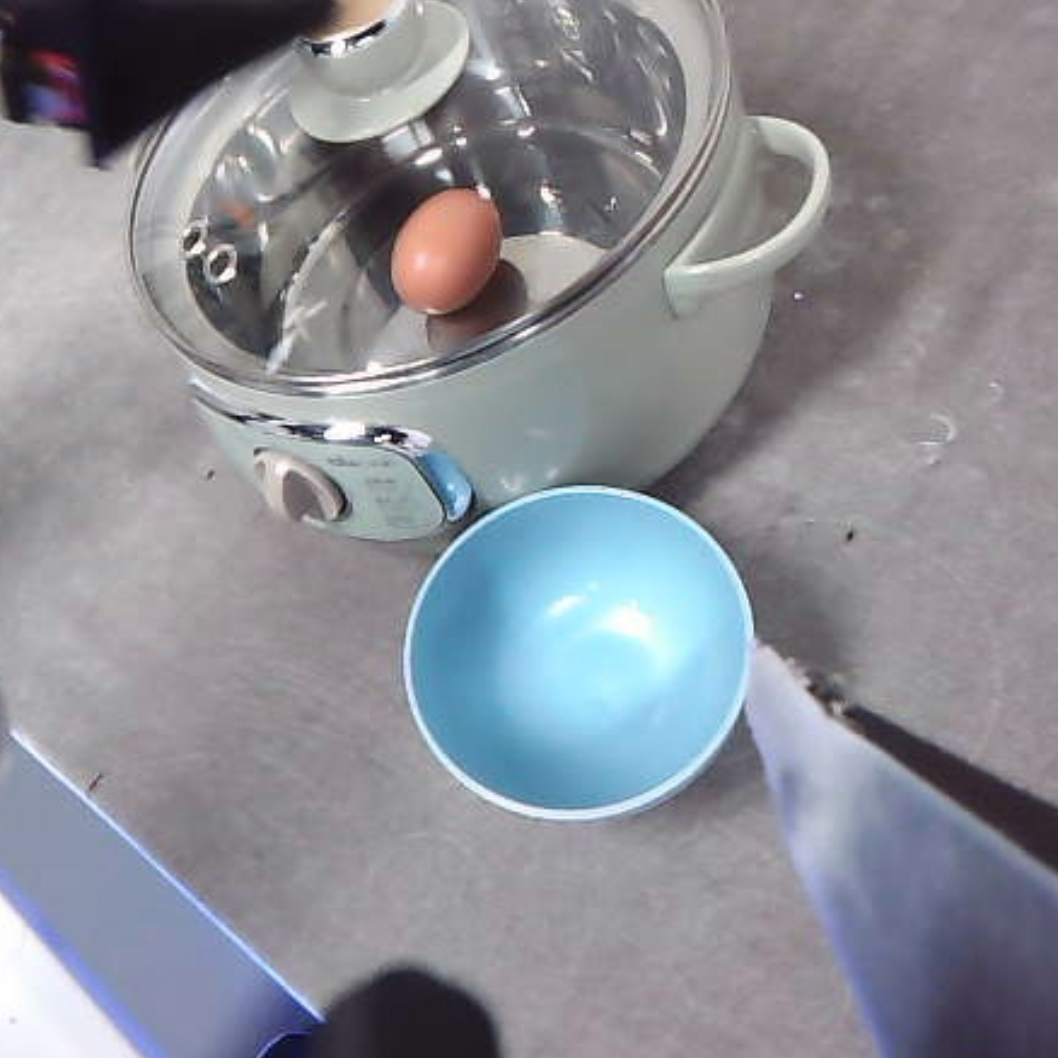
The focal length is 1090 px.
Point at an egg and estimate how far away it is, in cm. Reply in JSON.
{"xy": [448, 242], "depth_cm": 44.4}
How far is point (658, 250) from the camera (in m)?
0.35
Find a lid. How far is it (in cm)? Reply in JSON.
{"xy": [580, 109], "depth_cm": 45.1}
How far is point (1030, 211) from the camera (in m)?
0.45
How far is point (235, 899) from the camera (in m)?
0.42
